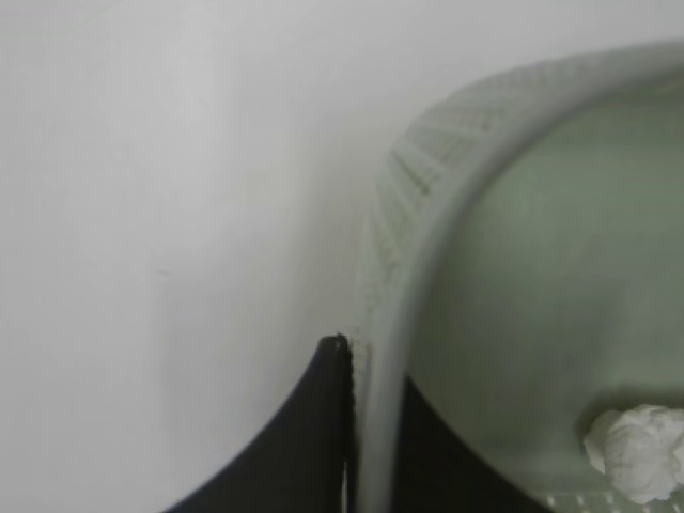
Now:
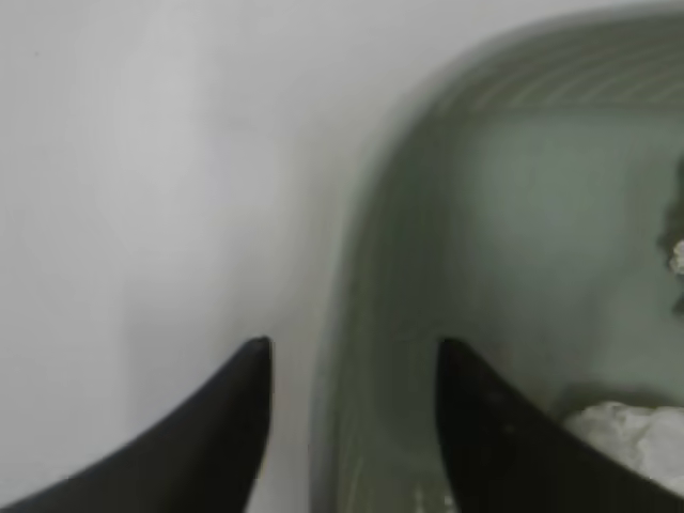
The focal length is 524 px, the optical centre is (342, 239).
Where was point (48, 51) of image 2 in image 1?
out of view
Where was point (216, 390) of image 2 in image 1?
on the gripper
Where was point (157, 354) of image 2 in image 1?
[282, 136]
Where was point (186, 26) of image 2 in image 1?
out of view
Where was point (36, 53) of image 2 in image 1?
out of view
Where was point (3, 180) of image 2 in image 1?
out of view
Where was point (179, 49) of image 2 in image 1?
out of view
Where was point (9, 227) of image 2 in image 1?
out of view
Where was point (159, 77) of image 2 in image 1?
out of view
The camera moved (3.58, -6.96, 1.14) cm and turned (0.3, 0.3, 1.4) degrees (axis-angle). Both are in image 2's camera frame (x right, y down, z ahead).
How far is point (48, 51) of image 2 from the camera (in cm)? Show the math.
Match in image 1: out of view, so can't triangulate
Depth ≈ 14.1 cm
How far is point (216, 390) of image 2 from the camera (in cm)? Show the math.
Match in image 1: it moves with the camera, so can't triangulate
Depth ≈ 9.2 cm
